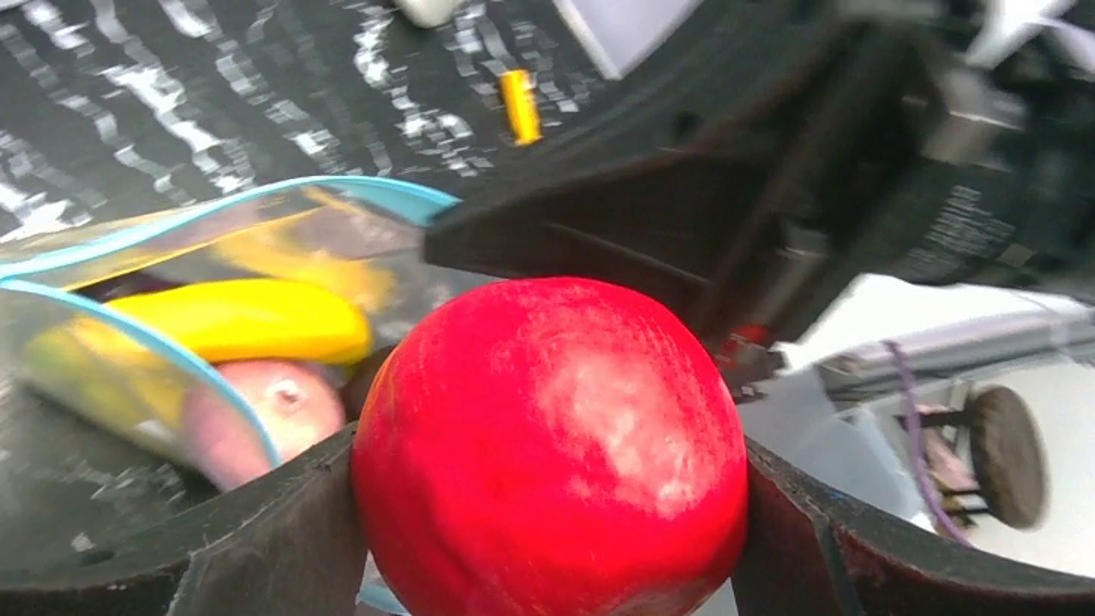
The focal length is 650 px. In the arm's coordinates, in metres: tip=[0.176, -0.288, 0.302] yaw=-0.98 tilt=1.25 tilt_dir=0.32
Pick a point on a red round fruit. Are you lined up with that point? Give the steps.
Red round fruit: at (552, 463)
Where the gripper would land if lowered straight down: (546, 440)
Error right in the picture ≈ -0.031 m
Error up in the picture ≈ -0.012 m
Picture right, in the arm's axes = (cos(yaw), sin(yaw)) = (cos(-0.98), sin(-0.98)) = (0.557, -0.830)
Picture up, in the arm's axes = (-sin(yaw), cos(yaw)) = (0.830, 0.557)
Move = error right × picture right + error up × picture up = -0.031 × (0.557, -0.830) + (-0.012) × (0.830, 0.557) = (-0.027, 0.019) m
New position = tip + move = (0.176, -0.288) + (-0.027, 0.019) = (0.149, -0.269) m
Distance to move = √((-0.027)² + 0.019²) = 0.033 m
Lined up (within 0.02 m)? 0.033 ≥ 0.02, so no
